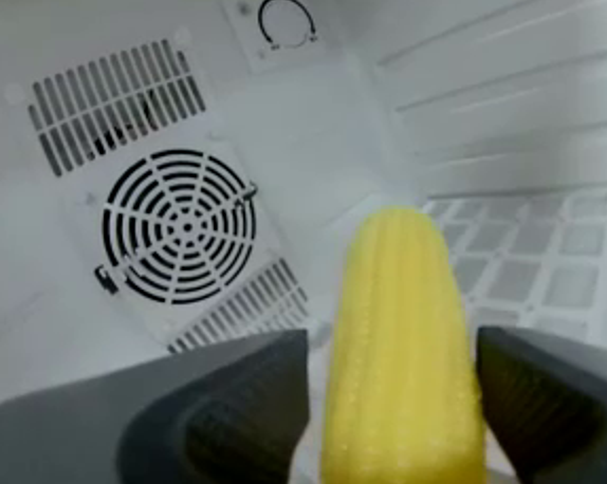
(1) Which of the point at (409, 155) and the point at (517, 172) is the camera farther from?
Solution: It's the point at (409, 155).
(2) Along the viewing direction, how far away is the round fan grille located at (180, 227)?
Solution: Approximately 0.182 m.
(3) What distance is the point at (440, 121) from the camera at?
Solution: About 0.210 m from the camera.
